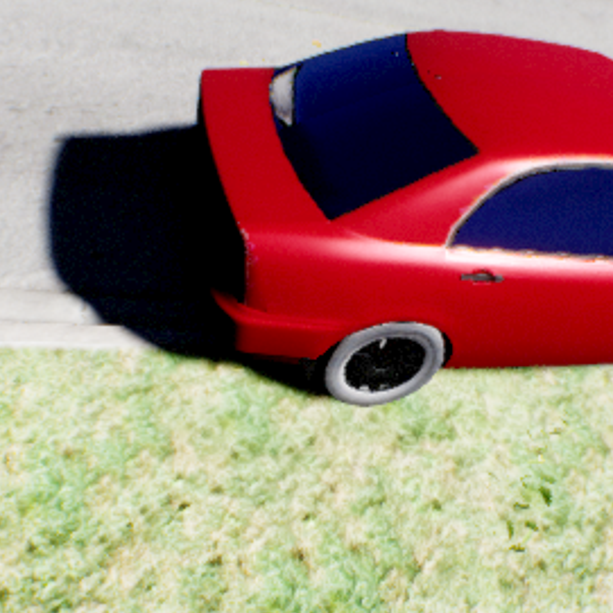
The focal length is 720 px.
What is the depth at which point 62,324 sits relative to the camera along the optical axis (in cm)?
427

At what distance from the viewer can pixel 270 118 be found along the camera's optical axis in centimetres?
408

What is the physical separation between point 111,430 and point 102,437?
0.06 meters

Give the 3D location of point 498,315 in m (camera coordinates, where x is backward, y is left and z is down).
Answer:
(-3.89, -1.06, 0.06)

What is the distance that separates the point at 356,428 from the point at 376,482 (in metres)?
0.36

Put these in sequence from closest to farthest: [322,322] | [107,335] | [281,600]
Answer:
[281,600]
[322,322]
[107,335]

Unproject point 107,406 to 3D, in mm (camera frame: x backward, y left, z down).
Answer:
(-3956, 1051, 552)

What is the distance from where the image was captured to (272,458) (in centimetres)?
391

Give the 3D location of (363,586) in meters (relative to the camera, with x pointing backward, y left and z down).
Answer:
(-3.49, -0.29, 1.41)

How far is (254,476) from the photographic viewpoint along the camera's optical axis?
12.5 feet

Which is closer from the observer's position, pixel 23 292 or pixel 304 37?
pixel 23 292

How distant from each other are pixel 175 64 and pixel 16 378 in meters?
3.54

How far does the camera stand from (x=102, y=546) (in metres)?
3.42

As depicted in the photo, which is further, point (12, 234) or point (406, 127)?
point (12, 234)

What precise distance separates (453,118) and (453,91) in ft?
0.75

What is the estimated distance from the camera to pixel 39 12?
661 centimetres

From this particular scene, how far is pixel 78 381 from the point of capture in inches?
159

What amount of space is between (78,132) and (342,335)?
2.99 m

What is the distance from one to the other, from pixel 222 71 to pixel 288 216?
138 centimetres

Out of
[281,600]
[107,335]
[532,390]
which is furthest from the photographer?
[532,390]

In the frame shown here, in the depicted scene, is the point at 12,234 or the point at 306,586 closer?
the point at 306,586

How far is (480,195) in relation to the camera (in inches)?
140

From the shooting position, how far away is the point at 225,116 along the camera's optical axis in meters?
4.05
